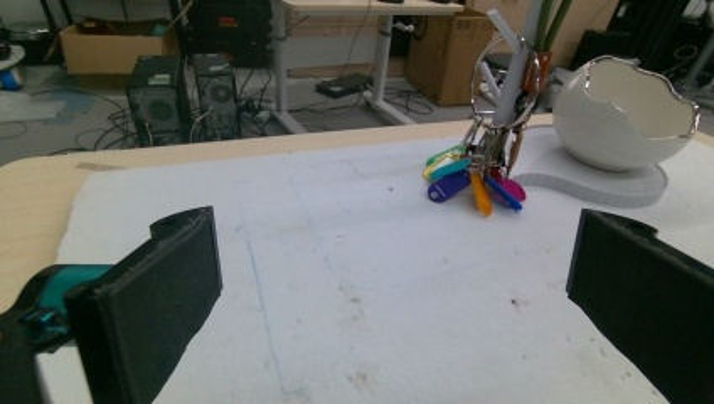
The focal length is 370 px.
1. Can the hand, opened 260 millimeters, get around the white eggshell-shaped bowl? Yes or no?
Yes
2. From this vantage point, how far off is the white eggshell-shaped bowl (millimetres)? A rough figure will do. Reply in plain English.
About 355 millimeters.
